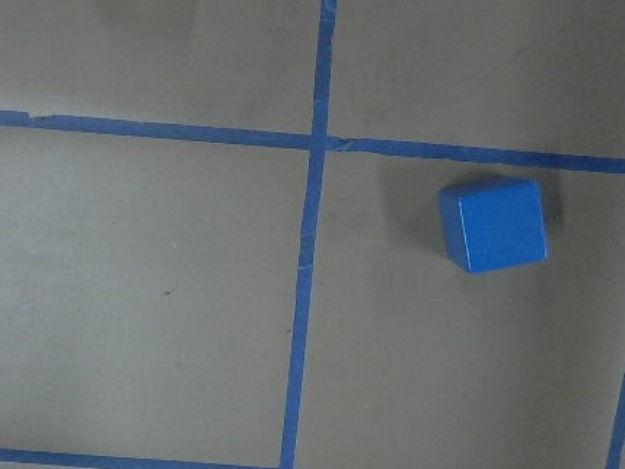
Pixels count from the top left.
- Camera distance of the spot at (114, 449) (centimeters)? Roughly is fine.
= 47
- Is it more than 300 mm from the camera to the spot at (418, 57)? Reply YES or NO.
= YES.
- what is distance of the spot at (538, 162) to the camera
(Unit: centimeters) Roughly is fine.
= 47
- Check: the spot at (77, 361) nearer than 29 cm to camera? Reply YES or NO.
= NO.
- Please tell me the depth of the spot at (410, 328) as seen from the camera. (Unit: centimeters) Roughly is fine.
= 48
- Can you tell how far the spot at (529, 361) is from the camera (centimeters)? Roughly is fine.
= 48
